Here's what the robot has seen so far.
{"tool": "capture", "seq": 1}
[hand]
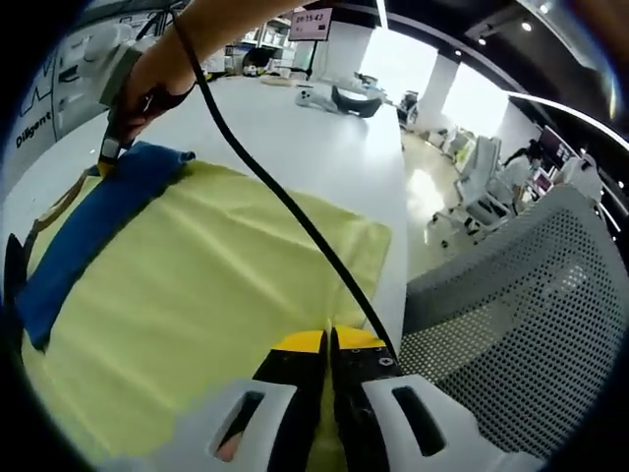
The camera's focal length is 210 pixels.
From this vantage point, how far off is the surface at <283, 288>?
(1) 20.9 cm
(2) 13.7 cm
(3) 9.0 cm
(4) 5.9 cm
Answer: 2
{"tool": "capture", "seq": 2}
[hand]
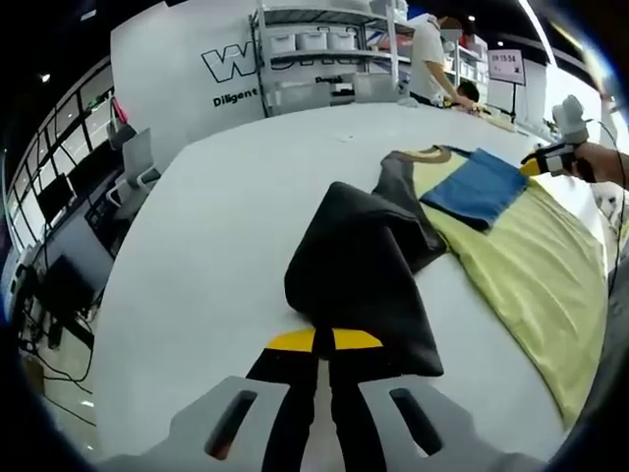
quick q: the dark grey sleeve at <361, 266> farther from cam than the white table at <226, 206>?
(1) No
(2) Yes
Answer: 1
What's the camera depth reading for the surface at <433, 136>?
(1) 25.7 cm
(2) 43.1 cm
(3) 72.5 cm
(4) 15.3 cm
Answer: 2
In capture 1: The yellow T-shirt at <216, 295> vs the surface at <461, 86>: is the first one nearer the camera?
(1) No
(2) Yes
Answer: 2
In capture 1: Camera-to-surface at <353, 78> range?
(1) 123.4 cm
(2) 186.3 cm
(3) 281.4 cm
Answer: 3
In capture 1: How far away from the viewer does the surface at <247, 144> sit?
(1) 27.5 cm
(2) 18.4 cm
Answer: 1
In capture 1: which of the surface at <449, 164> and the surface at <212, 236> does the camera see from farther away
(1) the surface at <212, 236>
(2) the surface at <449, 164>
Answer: 2
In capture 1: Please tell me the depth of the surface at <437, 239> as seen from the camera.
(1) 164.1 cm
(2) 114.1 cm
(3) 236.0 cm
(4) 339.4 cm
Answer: 1
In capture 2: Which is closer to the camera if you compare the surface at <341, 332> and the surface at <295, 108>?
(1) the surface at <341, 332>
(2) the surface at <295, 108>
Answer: 1
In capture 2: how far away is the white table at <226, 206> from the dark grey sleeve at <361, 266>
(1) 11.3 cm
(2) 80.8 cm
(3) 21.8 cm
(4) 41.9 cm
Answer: 3
